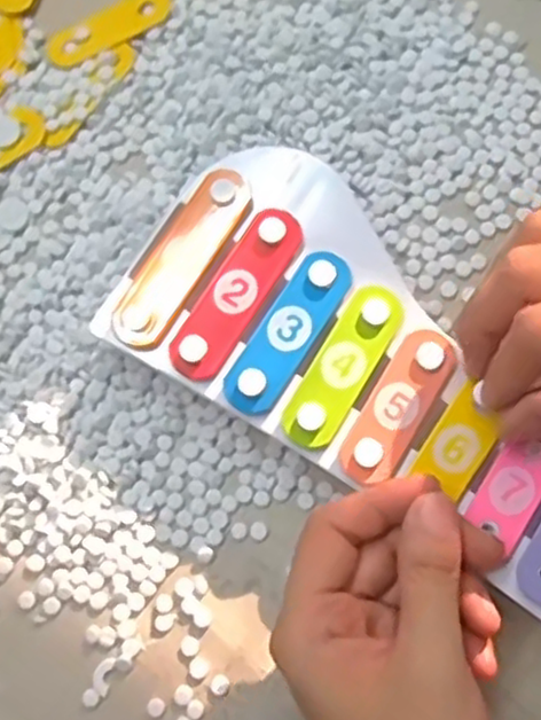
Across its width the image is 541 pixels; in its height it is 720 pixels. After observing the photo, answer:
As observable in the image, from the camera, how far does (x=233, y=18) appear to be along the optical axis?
1.287 feet

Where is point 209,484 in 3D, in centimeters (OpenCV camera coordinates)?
(-2.7, 5.5, 35.2)

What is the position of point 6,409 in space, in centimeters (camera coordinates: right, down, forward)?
(-11.7, 2.2, 35.7)

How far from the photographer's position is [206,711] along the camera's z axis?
33.4cm

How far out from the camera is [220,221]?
338mm

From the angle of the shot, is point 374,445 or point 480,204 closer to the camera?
point 374,445

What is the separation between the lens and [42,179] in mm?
383

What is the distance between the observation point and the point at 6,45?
397 millimetres

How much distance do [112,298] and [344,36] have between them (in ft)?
0.57

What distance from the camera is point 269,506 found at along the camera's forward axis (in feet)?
1.14

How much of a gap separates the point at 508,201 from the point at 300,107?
0.11m

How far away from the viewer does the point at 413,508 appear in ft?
0.93

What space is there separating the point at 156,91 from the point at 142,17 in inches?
1.57

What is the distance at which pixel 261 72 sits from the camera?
1.248ft

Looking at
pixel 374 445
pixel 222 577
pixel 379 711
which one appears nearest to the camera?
pixel 379 711

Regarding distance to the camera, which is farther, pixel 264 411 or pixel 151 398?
pixel 151 398

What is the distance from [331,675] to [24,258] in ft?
0.77

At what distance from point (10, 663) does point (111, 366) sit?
0.13 metres

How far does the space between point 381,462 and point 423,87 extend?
186 millimetres

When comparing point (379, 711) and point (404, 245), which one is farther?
point (404, 245)

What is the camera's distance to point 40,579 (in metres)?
0.35

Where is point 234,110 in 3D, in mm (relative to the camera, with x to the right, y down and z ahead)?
(-17, -118, 375)

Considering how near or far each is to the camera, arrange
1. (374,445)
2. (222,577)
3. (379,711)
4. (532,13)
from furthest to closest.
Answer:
1. (532,13)
2. (222,577)
3. (374,445)
4. (379,711)
